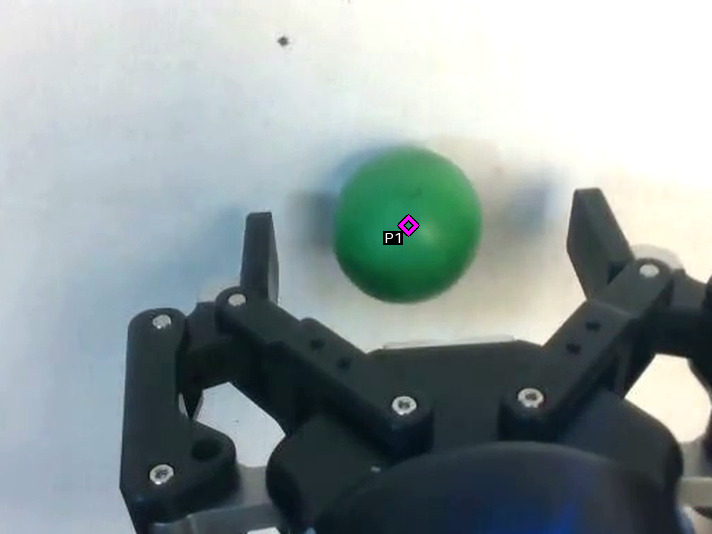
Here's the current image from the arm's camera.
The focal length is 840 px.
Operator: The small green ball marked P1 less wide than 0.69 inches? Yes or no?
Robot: No
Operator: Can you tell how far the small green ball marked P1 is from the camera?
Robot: 8.8 inches
